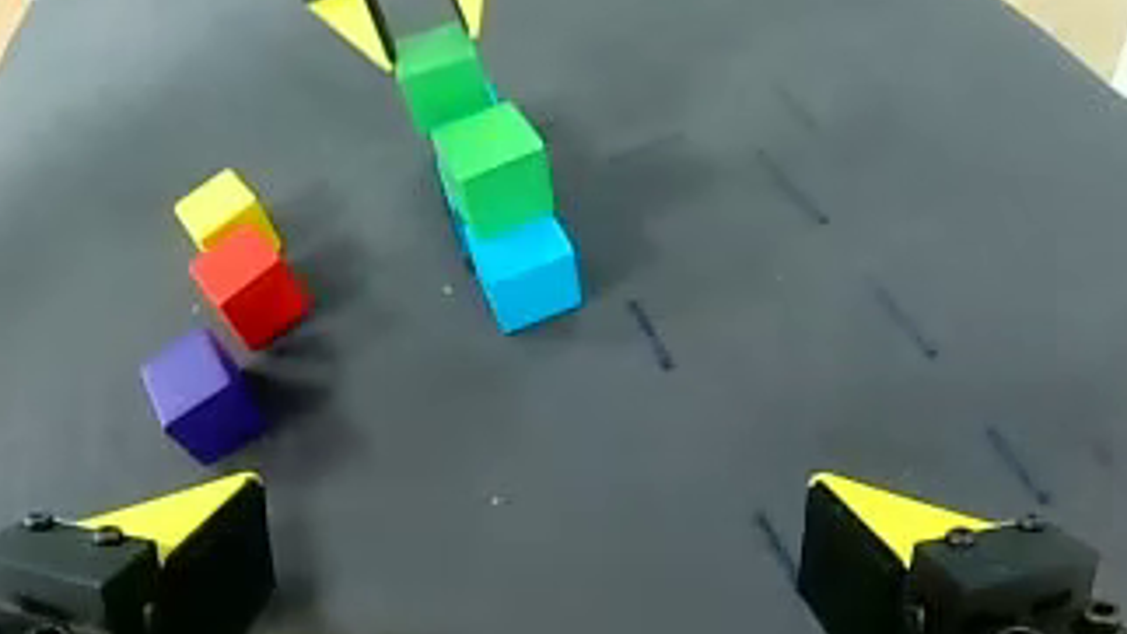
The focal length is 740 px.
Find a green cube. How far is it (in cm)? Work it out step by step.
Location: (495, 180)
Endpoints: (474, 113), (515, 224)
Apparent size = sqrt((515 - 474)**2 + (224 - 113)**2) = 118 px
Physical size ~ 4.0 cm
Distance from the camera = focal length * physical size / apparent size = 740 * 4.0 / 118 = 25.1 cm
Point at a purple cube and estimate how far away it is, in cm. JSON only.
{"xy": [201, 401], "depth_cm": 21.5}
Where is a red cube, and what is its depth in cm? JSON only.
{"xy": [239, 271], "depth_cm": 25.2}
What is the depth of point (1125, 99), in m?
0.307
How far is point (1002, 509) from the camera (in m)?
0.188
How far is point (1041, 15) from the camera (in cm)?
165.1
